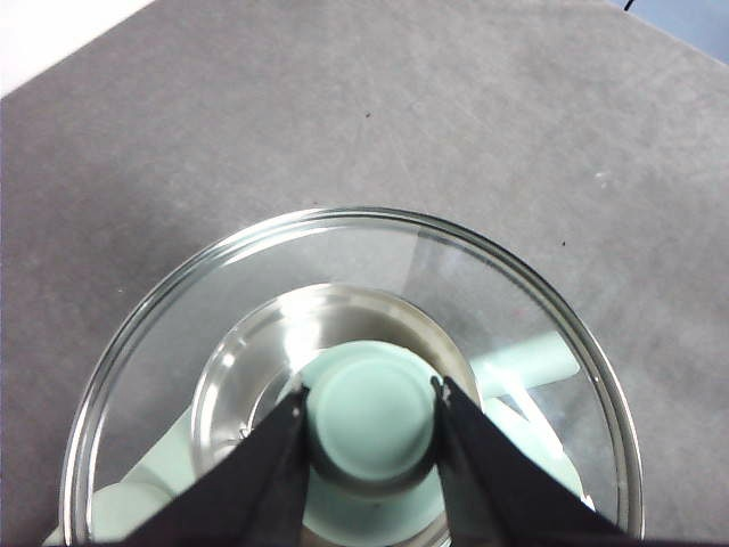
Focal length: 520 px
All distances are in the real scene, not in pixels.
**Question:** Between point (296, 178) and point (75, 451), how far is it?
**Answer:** 39.7 cm

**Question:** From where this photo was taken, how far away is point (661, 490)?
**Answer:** 41.7 cm

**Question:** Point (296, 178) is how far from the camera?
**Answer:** 51.0 cm

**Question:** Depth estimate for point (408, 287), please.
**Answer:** 46.6 cm

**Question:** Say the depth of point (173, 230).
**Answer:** 47.0 cm

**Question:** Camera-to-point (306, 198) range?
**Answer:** 50.1 cm

